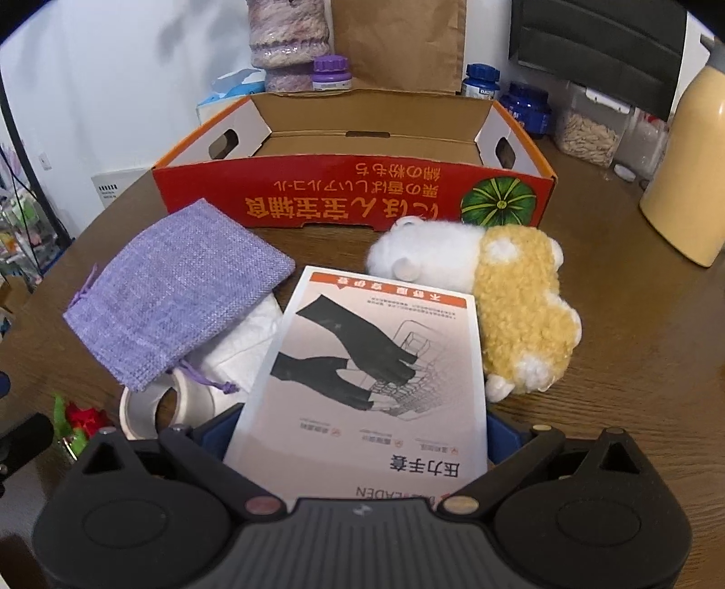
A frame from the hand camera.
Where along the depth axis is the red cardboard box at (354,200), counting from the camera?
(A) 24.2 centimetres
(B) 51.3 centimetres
(A)
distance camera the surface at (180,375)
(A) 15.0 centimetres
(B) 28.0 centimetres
(A)
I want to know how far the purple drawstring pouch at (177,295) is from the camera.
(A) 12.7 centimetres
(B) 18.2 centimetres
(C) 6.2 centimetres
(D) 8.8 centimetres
(B)
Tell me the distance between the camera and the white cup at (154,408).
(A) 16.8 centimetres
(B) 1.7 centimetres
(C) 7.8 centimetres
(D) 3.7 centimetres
(A)
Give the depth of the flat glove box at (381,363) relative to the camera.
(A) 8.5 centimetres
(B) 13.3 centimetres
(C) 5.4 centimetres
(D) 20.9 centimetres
(B)
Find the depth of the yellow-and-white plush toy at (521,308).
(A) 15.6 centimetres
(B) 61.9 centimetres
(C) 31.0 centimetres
(A)
